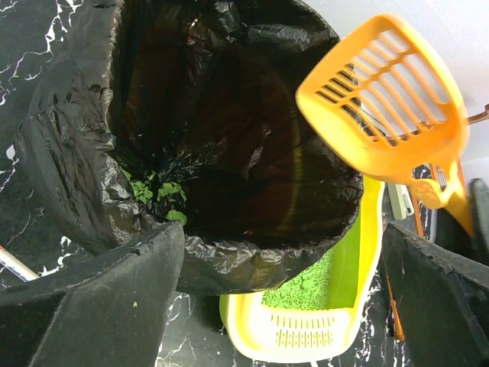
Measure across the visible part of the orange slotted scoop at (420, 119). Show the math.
Physical span ≈ 9.7 cm
Edges: (369, 175), (455, 83)
Apparent span = √((455 − 369)² + (175 − 83)²) = 126 px
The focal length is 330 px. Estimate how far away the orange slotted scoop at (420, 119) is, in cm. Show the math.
Distance from the camera = focal length × physical span / apparent span = 330 × 9.7 / 126 = 25.4 cm
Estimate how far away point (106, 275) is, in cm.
8.5
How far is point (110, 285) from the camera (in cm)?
8.7
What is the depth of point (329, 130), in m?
0.274
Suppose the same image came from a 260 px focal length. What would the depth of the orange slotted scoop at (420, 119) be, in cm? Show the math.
Distance from the camera = focal length × physical span / apparent span = 260 × 9.7 / 126 = 20.0 cm
